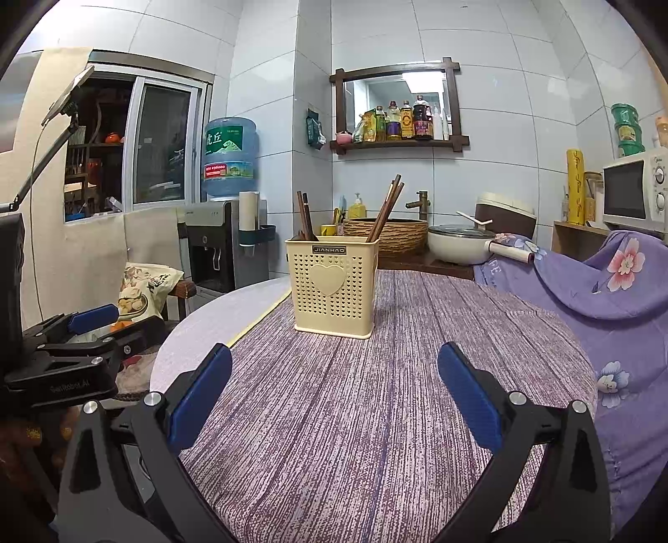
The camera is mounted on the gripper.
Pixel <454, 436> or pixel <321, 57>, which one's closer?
pixel <454, 436>

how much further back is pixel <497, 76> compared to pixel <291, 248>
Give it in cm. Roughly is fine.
49

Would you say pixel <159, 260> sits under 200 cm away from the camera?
yes

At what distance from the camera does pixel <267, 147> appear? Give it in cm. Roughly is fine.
116

